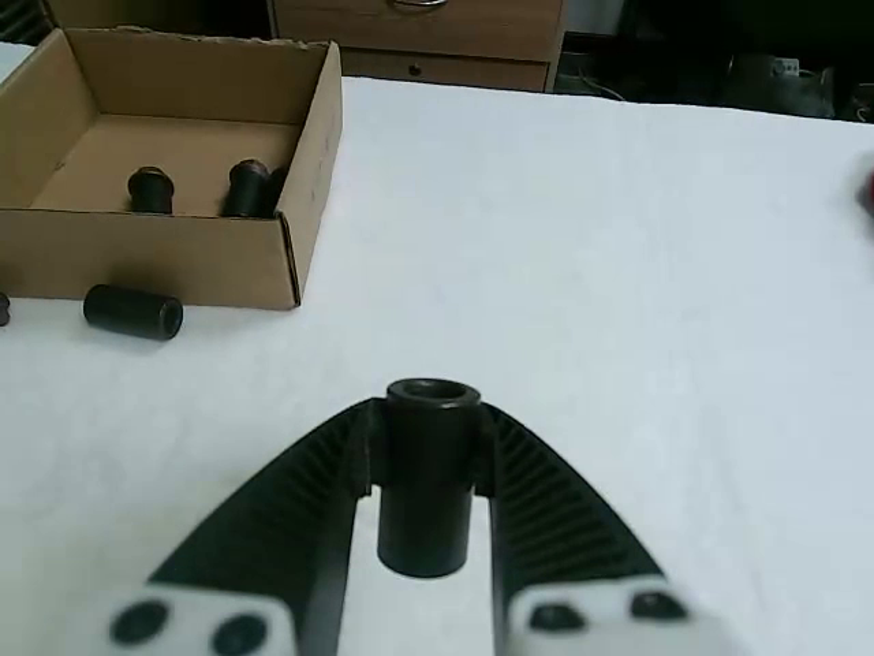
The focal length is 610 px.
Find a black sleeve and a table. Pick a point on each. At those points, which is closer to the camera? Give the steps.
Black sleeve: pixel (428, 492), depth ≈ 12.3 cm
Table: pixel (615, 248), depth ≈ 31.5 cm
Depths: 12.3 < 31.5
Answer: black sleeve
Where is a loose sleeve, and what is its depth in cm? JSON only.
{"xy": [134, 313], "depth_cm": 24.9}
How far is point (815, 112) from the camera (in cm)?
182.0
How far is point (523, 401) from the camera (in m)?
0.248
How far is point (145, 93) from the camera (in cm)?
35.4
